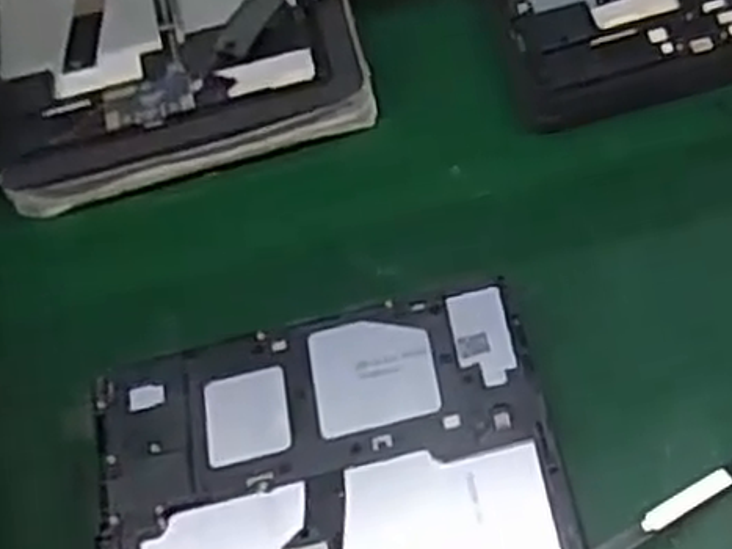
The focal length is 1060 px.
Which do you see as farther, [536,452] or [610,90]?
[610,90]

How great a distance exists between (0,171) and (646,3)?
11.01 inches

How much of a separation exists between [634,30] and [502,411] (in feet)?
0.61

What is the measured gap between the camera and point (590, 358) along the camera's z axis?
0.39 meters

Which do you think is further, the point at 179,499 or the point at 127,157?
the point at 127,157

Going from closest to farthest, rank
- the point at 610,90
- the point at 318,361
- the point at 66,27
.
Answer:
1. the point at 318,361
2. the point at 610,90
3. the point at 66,27

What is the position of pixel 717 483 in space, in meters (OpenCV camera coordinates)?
(0.118, 0.070, 0.342)

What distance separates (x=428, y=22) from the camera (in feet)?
1.64

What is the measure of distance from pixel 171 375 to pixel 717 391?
194 millimetres

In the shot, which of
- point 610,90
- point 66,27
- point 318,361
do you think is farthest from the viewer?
point 66,27

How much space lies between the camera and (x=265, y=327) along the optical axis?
0.40 m

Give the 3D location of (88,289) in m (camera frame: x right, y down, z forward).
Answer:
(-0.103, 0.005, 0.444)

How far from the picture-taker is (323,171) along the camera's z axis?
460 mm

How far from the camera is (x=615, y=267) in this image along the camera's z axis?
0.40 metres

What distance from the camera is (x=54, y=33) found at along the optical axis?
1.681ft

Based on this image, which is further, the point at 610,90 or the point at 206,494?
the point at 610,90

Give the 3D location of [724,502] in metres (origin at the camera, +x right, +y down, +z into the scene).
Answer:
(0.121, 0.077, 0.343)

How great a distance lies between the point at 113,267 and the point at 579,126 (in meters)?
0.20

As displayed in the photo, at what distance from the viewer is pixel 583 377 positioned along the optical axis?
38.3cm

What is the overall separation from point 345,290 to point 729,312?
5.69 inches

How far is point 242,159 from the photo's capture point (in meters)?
0.47

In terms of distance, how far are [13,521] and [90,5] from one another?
0.25 m

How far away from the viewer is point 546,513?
1.107 feet
